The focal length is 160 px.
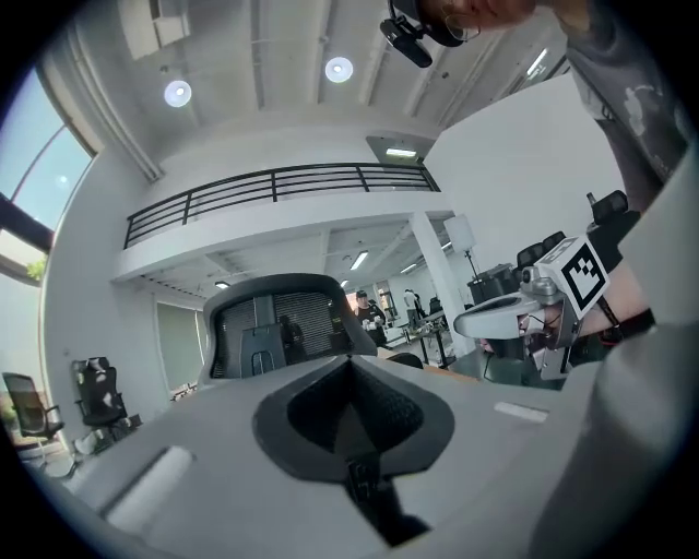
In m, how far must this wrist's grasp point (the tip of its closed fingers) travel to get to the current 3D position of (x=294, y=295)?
0.20

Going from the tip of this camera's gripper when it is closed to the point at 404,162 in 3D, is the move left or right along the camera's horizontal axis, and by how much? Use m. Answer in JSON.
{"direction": "right", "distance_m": 1.948}

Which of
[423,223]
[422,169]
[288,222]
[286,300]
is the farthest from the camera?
[422,169]

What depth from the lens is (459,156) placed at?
87.87 inches

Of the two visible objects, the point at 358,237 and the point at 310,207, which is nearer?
the point at 310,207

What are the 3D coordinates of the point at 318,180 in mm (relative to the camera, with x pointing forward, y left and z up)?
(2549, 509, 1613)

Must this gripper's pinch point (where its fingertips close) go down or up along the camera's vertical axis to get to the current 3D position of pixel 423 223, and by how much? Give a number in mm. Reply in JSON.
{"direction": "up", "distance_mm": 914}

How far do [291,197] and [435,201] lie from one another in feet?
8.35

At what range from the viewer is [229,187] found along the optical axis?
2.20 m

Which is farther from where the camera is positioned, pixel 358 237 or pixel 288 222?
pixel 358 237

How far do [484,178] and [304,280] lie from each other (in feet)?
10.65

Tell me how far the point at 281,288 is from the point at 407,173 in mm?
3770

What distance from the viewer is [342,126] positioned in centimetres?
307.7

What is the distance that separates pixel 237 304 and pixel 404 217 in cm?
282.9

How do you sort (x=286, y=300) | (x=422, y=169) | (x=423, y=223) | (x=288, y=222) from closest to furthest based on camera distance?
(x=286, y=300) < (x=288, y=222) < (x=423, y=223) < (x=422, y=169)

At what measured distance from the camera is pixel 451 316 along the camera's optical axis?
220.6cm

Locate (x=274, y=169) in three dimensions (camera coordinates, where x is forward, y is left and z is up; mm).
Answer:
(2398, 1261, 1813)

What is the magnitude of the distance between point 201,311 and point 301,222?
471.5cm

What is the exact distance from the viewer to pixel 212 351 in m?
0.25

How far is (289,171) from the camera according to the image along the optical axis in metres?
2.50

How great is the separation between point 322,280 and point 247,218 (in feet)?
7.30

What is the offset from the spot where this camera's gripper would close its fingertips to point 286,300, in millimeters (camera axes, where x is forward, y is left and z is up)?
(164, 115, 9)

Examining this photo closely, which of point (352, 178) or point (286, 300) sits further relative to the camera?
point (352, 178)

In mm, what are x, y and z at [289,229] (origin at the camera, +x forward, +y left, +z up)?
(2097, 783, 613)

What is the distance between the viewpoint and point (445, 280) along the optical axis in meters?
2.26

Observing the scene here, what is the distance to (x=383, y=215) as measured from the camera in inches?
95.07

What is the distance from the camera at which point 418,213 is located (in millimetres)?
2540
